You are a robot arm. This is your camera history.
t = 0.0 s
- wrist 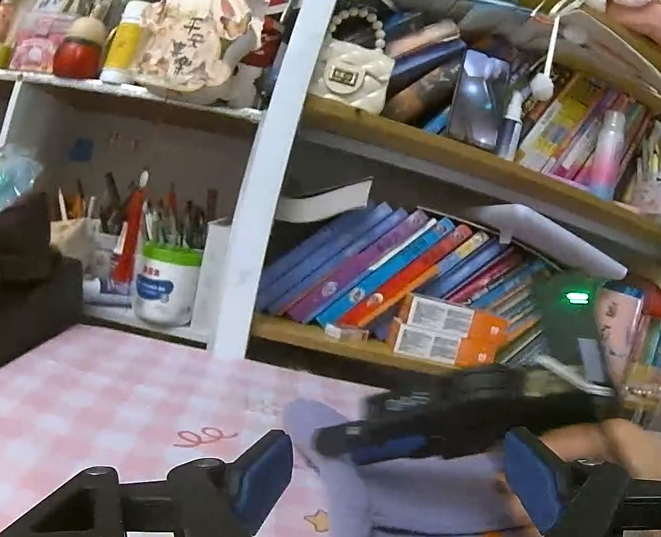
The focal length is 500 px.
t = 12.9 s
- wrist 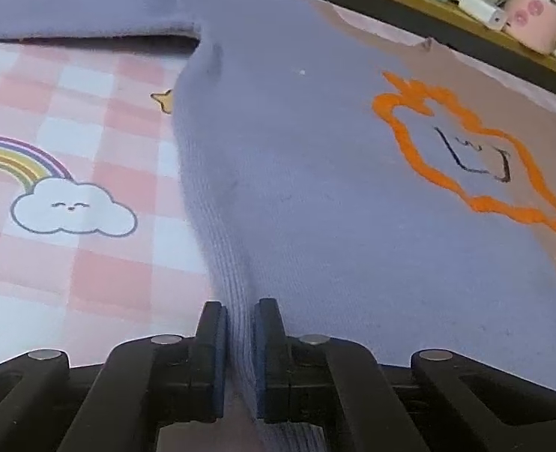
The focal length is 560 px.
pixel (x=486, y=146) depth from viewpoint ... 37cm
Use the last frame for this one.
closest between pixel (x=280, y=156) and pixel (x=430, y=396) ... Pixel (x=430, y=396)
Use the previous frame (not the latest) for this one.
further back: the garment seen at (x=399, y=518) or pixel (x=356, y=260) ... Pixel (x=356, y=260)
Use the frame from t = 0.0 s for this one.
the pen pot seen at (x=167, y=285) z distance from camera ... 63cm
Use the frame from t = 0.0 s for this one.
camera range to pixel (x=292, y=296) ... 68cm
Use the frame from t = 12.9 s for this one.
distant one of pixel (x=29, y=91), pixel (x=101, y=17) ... Pixel (x=101, y=17)
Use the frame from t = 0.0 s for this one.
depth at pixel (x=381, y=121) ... 60cm
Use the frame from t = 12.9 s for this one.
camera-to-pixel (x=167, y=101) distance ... 27cm
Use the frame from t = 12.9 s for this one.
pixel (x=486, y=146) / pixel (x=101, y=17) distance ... 27cm
